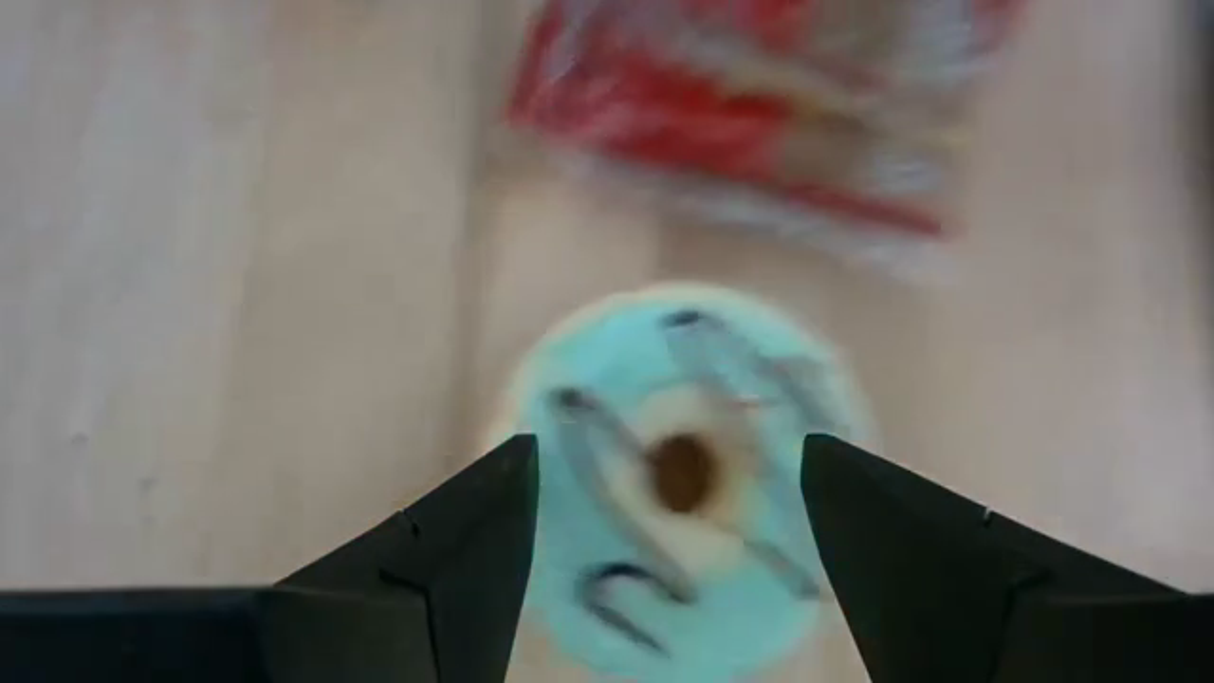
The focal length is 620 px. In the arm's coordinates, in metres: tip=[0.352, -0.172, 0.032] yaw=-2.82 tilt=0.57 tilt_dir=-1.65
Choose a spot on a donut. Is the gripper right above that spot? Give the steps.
Donut: pixel (676, 473)
Where the gripper would land: (649, 456)
Gap right in the picture ≈ 0.005 m
Gap up in the picture ≈ -0.004 m
Picture right, in the arm's axes = (cos(yaw), sin(yaw)) = (cos(-2.82), sin(-2.82)) = (-0.949, -0.316)
Picture up, in the arm's axes = (-sin(yaw), cos(yaw)) = (0.316, -0.949)
Move = gap right × picture right + gap up × picture up = 0.005 × (-0.949, -0.316) + (-0.004) × (0.316, -0.949) = (-0.006, 0.002) m
Target = tip + move = (0.352, -0.172) + (-0.006, 0.002) = (0.346, -0.170) m
Length of the move = √((-0.006)² + 0.002²) = 0.006 m
Lined up (within 0.02 m)? 0.006 < 0.02, so yes
